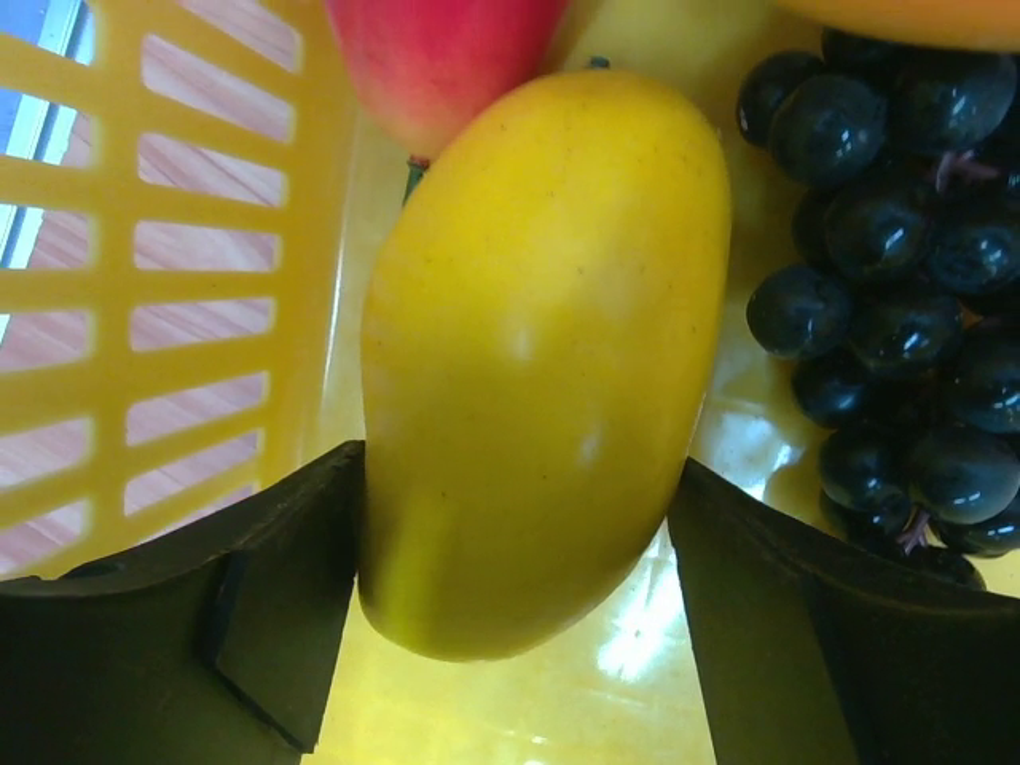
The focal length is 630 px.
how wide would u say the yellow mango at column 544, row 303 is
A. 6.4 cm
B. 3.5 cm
A
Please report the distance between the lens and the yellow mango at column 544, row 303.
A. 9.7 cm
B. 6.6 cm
A
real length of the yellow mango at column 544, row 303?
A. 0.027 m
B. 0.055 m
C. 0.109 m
C
